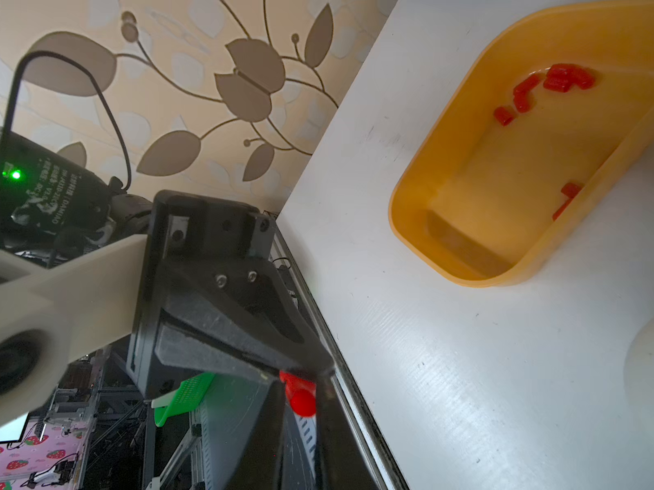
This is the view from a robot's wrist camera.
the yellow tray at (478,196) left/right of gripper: right
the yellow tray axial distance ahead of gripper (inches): 9.9
